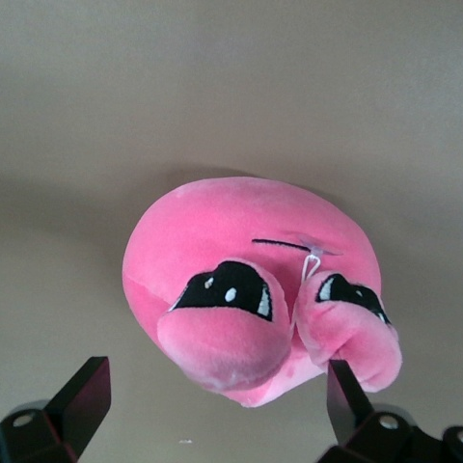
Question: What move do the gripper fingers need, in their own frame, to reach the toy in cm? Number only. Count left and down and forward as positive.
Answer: -1.3, -3.8, 1.1

